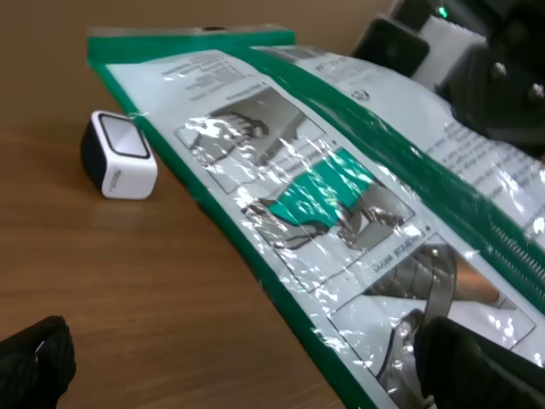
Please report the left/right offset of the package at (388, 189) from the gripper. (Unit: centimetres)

right by 4.9cm

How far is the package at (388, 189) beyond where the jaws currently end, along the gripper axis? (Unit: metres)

0.046m

